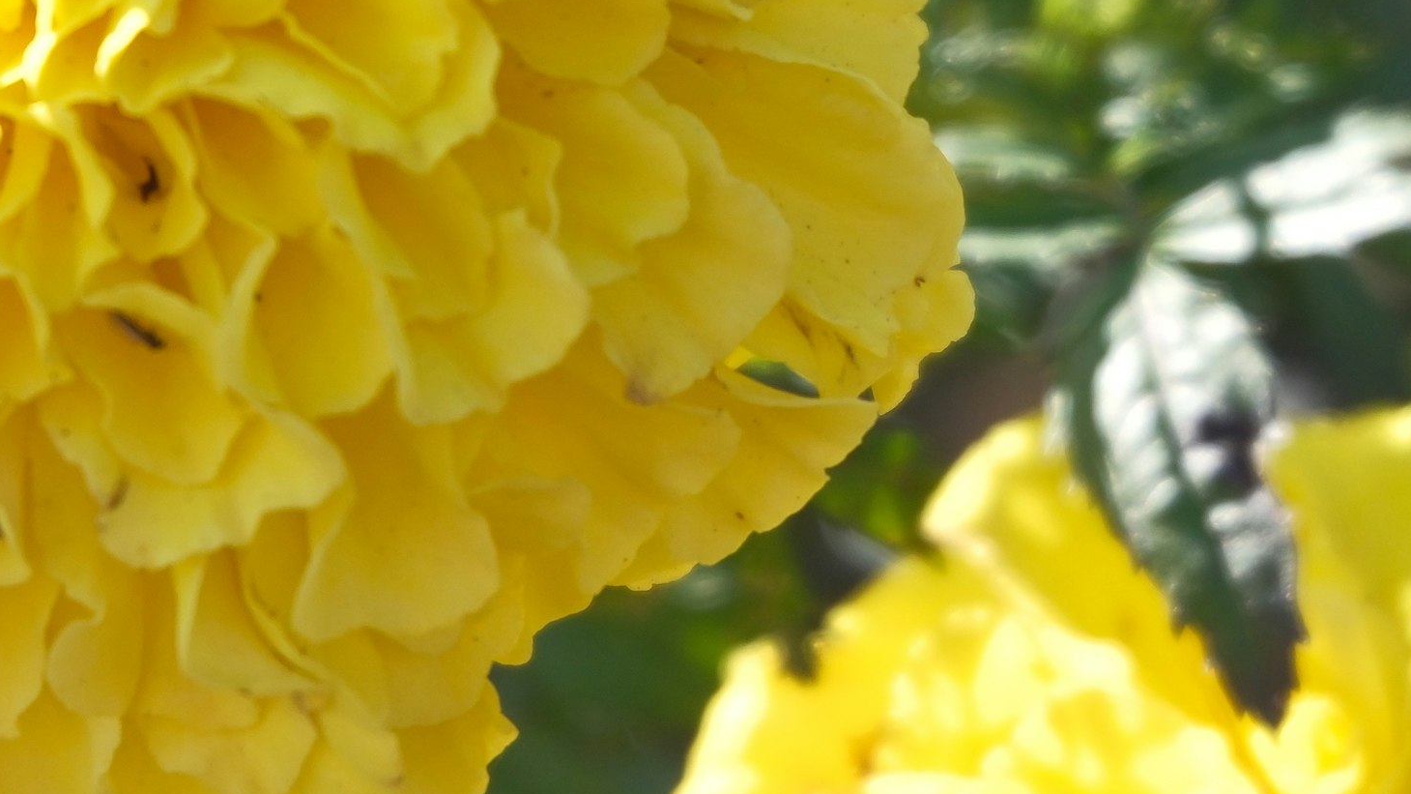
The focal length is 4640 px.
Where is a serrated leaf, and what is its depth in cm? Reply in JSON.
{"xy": [1193, 469], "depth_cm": 18.6}
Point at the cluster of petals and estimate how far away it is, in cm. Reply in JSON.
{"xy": [112, 83], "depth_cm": 17.0}
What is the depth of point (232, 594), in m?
0.172
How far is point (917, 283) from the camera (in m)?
0.177
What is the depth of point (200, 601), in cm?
17.2
